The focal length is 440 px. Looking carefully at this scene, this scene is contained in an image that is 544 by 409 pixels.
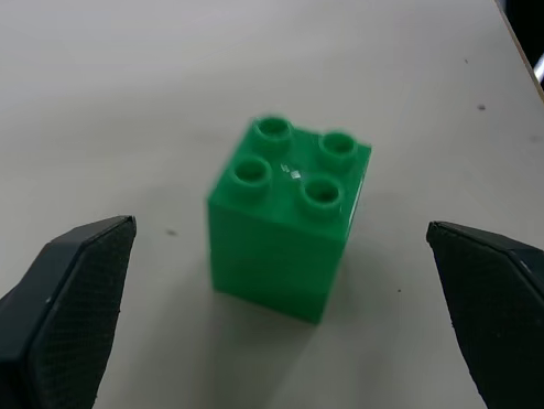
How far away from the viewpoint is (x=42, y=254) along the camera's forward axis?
70 mm

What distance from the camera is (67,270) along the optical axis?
0.219 feet

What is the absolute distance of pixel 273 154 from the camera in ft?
0.371

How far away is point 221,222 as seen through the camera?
107 millimetres

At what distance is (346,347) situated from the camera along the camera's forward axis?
0.116 meters

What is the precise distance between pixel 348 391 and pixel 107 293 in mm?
65

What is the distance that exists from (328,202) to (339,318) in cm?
3.7

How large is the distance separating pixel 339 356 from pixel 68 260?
7.5 cm

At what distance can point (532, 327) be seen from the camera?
6.7 centimetres

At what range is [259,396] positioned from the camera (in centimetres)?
10.8

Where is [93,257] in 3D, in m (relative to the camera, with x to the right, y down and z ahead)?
(-0.031, 0.009, 0.074)

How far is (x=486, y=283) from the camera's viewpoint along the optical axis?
0.079 m

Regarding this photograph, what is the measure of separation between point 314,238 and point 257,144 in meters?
0.030

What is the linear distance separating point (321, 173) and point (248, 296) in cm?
4.4

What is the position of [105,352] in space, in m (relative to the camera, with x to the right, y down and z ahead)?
(-0.030, 0.027, 0.077)

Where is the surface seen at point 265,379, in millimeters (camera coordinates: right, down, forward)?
(-2, 45, 111)

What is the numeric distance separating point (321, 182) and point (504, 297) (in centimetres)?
4.5

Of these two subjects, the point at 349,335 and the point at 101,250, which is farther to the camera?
the point at 349,335

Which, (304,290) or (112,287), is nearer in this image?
(112,287)

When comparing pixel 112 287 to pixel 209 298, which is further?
pixel 209 298

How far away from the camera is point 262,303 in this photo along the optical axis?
0.125 metres
